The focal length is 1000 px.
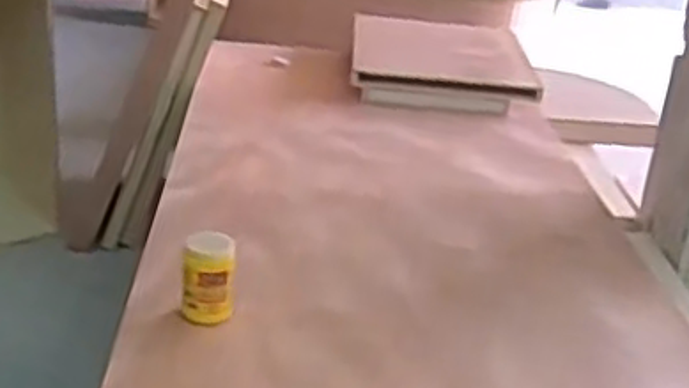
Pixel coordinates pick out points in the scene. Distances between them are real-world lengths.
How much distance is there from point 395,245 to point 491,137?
33.42 inches

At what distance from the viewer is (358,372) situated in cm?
174.6

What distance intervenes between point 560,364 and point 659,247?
713 mm

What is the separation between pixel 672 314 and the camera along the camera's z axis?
1924 millimetres

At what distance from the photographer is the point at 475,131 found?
2885 millimetres

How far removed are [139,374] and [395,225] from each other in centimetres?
74.9

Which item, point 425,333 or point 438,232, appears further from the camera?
point 438,232

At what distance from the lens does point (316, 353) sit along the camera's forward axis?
1.779m

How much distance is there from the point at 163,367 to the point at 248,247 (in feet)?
1.599

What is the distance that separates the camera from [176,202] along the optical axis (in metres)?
2.282

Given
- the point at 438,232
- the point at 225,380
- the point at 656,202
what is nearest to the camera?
the point at 225,380

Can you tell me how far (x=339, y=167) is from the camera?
2.587 meters

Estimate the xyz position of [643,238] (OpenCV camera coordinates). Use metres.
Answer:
(0.717, 0.107, 2.403)

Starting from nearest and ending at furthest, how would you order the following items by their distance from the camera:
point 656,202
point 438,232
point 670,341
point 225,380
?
point 225,380 < point 670,341 < point 438,232 < point 656,202

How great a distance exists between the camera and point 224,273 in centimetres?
175.0

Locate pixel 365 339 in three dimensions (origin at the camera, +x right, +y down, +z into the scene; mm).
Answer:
(39, 269, 1839)

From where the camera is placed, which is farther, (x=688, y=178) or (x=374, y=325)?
(x=688, y=178)

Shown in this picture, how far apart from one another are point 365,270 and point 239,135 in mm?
866

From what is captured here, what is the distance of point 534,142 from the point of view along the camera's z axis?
2.812 metres

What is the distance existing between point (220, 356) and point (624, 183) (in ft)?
5.085

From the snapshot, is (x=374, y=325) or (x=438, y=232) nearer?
(x=374, y=325)

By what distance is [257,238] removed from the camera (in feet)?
6.975

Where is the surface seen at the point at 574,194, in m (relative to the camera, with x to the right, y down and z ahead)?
(0.570, 0.000, 2.484)
